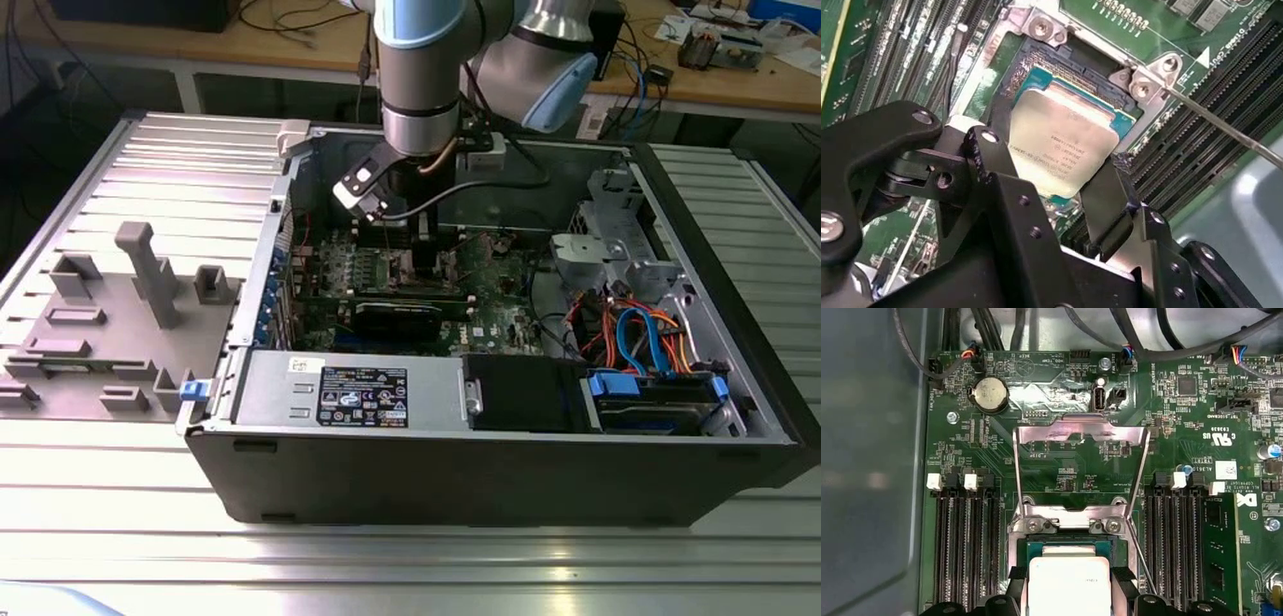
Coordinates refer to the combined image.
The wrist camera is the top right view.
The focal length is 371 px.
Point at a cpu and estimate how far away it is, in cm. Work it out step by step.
Position in the image: (1060, 141)
Endpoints: (1011, 113), (1102, 164)
Span in the image = √((1102 - 1011)² + (164 - 113)²) = 104 px
True span ≈ 4.2 cm
Distance = focal length × true span / span in the image = 371 × 4.2 / 104 = 15.0 cm
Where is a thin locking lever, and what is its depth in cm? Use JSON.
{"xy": [1235, 133], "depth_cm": 10.6}
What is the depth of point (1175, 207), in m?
0.183
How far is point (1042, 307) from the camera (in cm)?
6.1
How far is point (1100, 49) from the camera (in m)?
0.134
